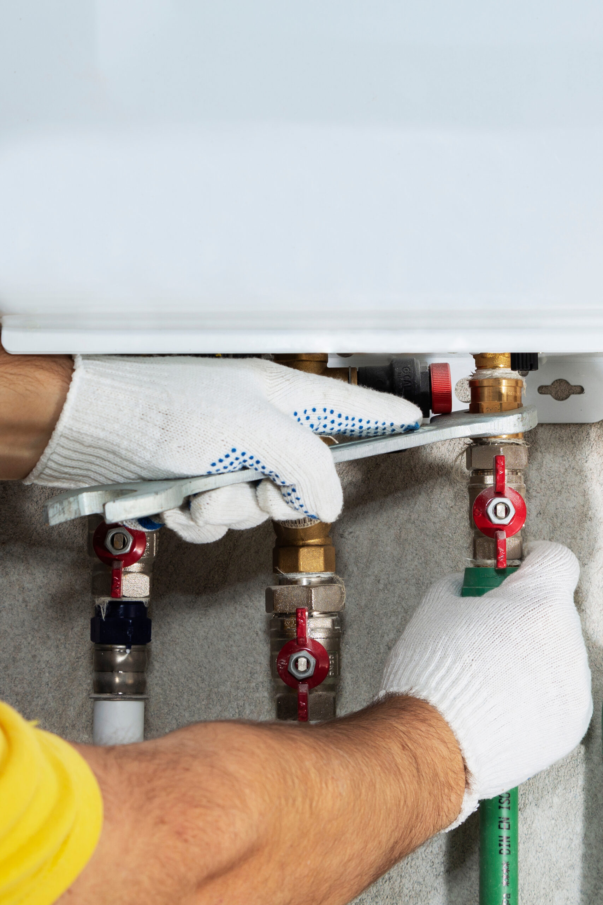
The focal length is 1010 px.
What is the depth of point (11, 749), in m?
0.33
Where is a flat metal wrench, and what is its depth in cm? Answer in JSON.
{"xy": [352, 449], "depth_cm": 50.6}
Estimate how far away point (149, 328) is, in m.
0.45
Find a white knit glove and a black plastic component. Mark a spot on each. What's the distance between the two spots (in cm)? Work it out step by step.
White knit glove: at (215, 435), depth ≈ 48.9 cm
Black plastic component: at (401, 381), depth ≈ 55.1 cm
Difference in the image plane ≈ 10.0 cm
Depth difference = 55.1 - 48.9 = 6.2 cm
Straight-line distance = sqrt(difference in the image plane^2 + depth difference^2) = sqrt(10.0^2 + 6.2^2) = 11.8 cm
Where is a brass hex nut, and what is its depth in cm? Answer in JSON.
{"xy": [305, 598], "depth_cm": 58.2}
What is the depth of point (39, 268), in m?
0.41
